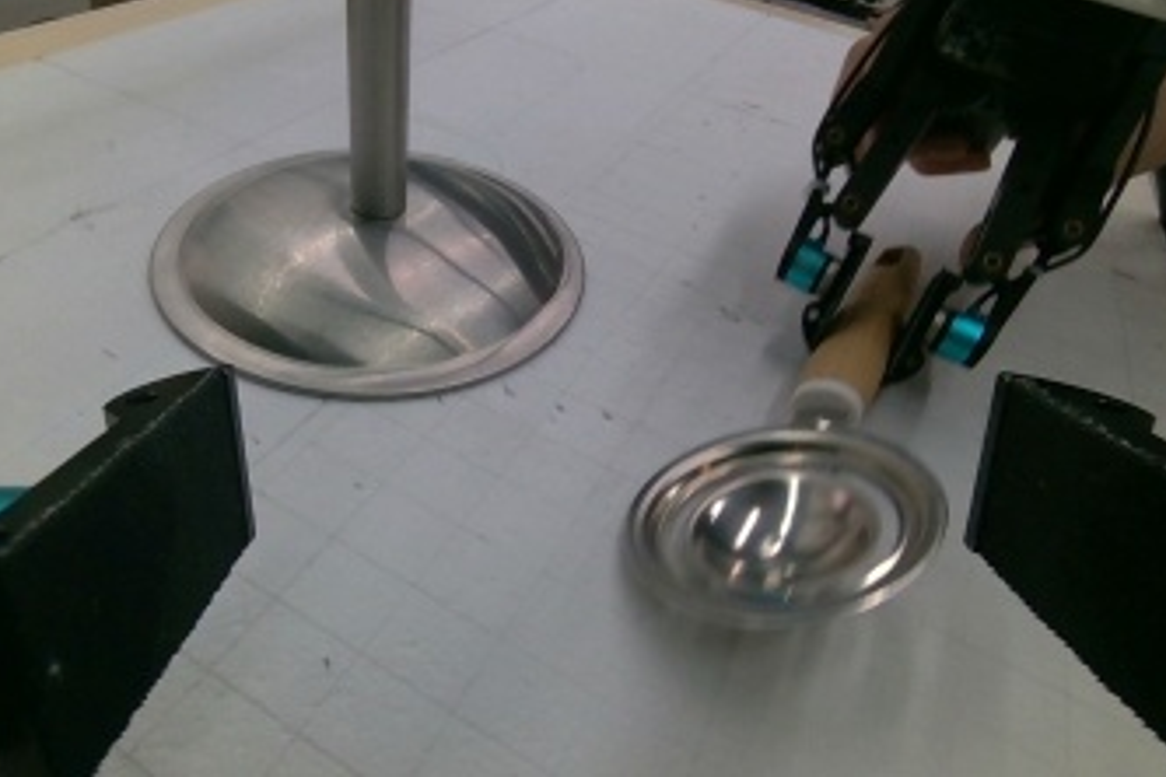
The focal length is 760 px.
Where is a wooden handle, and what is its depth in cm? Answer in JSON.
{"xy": [849, 358], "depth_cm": 22.4}
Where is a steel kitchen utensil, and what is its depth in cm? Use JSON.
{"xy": [786, 523], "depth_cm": 18.8}
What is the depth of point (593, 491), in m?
0.203
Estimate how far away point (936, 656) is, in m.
0.179
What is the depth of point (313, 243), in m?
0.265
